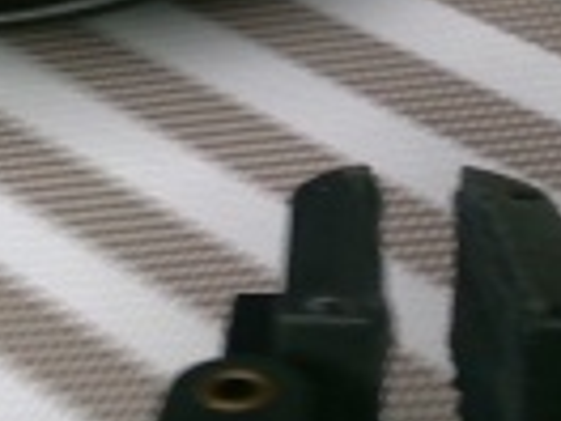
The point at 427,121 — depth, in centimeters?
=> 15.4
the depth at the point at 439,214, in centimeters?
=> 14.8
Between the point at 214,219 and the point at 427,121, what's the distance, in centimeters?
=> 3.9
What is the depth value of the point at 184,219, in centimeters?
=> 15.5
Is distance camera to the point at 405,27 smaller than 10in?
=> Yep.
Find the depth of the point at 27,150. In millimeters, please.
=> 165
